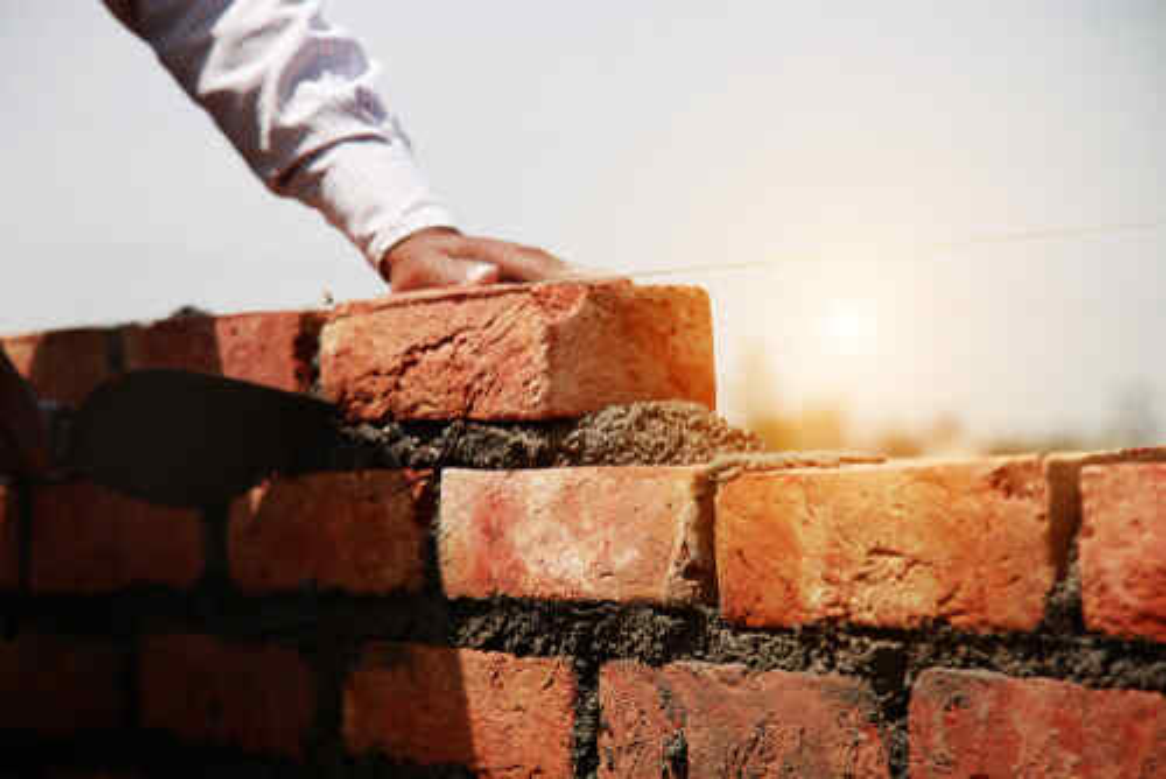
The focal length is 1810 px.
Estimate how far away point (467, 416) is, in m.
0.949
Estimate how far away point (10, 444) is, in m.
0.990
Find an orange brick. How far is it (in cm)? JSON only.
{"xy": [516, 353], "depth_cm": 92.1}
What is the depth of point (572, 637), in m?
0.910
